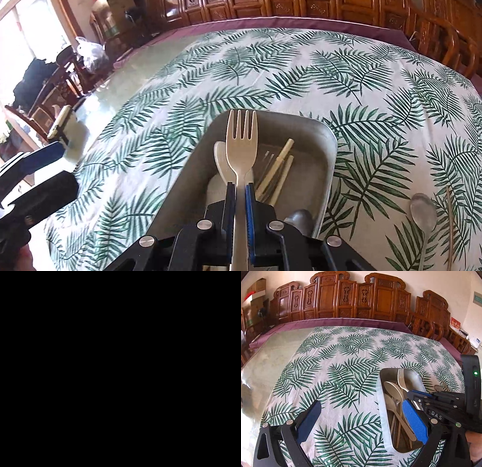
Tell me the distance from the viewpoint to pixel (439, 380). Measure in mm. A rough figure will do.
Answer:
324 mm
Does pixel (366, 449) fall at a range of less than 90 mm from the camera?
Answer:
no
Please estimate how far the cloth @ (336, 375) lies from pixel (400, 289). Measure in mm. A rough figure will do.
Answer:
1315 mm
